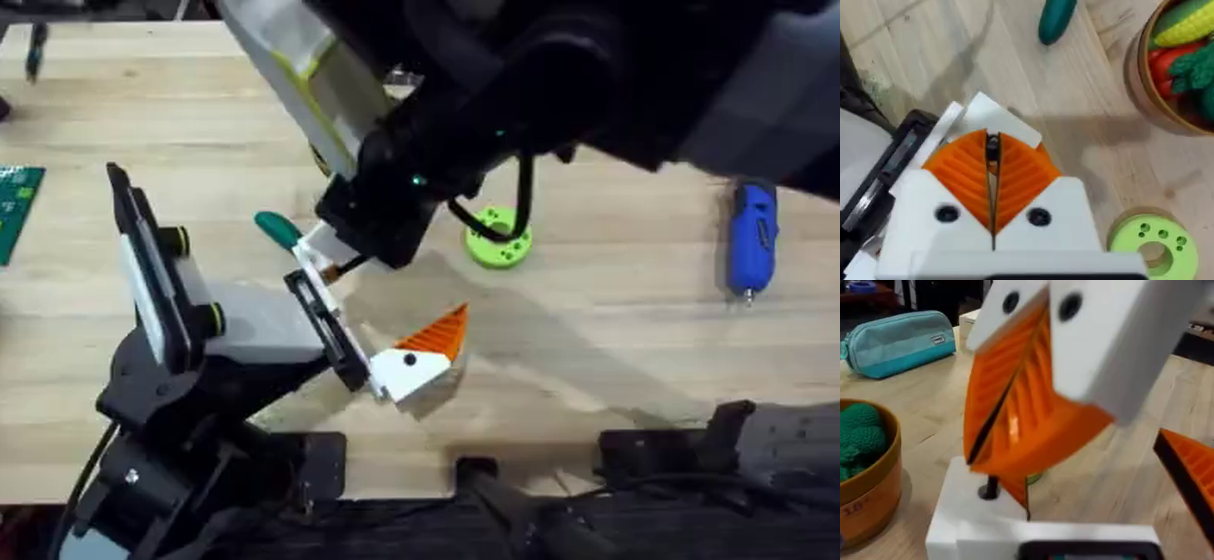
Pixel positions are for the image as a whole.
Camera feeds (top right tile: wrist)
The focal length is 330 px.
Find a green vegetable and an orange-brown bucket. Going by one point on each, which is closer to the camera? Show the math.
Green vegetable: pixel (1060, 4), depth: about 35.0 cm
Orange-brown bucket: pixel (1162, 106), depth: about 27.9 cm
Compare the depths: 27.9 < 35.0
Answer: orange-brown bucket
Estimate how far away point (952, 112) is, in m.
0.207
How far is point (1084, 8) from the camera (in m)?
0.378
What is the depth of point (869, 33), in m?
0.417
